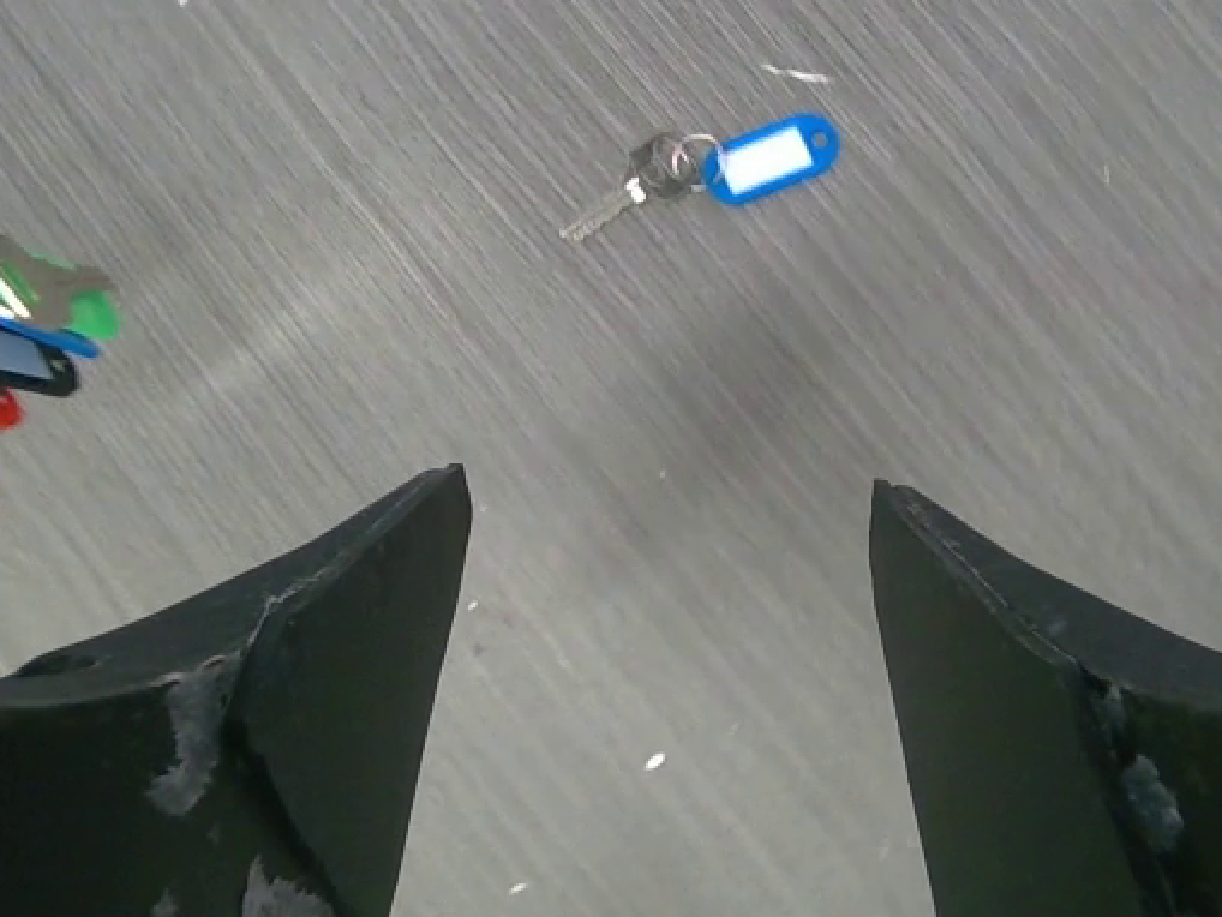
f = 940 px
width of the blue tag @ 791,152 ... 0.8 in
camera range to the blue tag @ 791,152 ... 12.5 in
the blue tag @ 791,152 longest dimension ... 1.9 in
